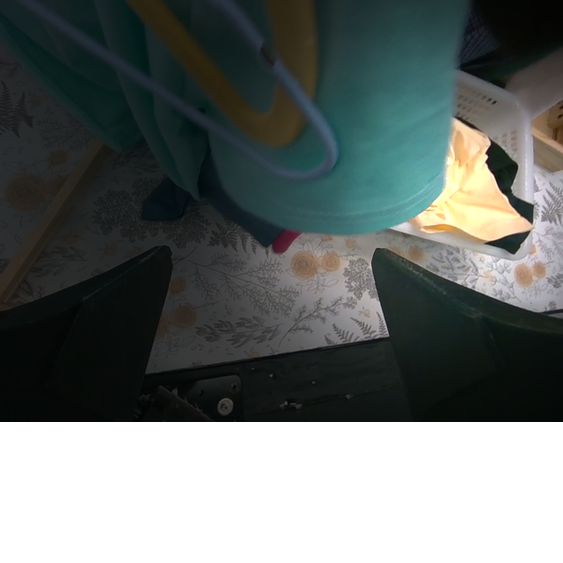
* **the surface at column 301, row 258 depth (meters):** 0.490
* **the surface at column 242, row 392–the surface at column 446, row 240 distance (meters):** 0.320
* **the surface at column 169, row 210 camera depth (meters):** 0.448
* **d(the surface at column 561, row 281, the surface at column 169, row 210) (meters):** 0.689
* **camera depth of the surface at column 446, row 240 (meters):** 0.430
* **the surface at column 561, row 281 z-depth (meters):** 0.616
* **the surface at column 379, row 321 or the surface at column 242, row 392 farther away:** surface at column 379, row 321
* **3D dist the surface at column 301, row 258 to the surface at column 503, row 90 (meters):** 0.406
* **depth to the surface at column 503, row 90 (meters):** 0.525
